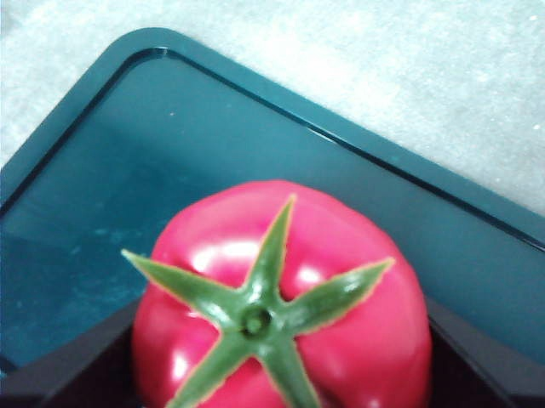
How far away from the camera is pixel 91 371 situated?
0.078 metres

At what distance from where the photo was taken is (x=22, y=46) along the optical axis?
0.188 m

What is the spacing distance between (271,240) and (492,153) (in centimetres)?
12.6

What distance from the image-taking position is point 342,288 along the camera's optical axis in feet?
0.267

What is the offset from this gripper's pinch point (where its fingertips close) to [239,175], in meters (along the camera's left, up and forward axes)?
(0.018, 0.041, 0.039)

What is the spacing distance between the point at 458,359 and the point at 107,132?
15.7cm

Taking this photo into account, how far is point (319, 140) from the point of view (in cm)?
16.6

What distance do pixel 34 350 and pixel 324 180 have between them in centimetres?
12.7

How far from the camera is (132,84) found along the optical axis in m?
0.176

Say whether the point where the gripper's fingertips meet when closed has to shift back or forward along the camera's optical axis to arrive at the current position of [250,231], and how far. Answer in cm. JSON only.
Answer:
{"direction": "back", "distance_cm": 3.5}

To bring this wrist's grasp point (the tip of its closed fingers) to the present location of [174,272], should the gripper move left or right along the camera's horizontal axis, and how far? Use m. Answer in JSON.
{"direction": "left", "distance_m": 0.024}

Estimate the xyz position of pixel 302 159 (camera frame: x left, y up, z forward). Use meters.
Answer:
(-0.010, 0.019, 0.163)

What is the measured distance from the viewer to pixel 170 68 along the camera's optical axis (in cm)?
17.8

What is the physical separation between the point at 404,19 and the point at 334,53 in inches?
1.59

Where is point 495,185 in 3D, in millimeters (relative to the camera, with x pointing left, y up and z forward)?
(-90, 7, 160)

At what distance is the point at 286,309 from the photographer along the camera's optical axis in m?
0.081

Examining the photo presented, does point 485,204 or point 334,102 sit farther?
point 334,102

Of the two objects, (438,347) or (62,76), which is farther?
(62,76)

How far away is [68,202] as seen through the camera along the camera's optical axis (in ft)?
0.523

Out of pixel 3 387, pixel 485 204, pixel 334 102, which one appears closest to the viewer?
pixel 3 387

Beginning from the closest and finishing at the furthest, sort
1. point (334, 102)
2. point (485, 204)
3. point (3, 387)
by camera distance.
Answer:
point (3, 387)
point (485, 204)
point (334, 102)

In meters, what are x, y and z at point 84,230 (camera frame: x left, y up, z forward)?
(0.078, -0.011, 0.155)

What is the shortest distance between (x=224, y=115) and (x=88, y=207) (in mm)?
69

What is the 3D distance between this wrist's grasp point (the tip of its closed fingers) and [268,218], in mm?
43

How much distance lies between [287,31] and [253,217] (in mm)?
130

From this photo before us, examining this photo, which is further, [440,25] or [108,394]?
[440,25]

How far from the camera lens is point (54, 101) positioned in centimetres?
17.8
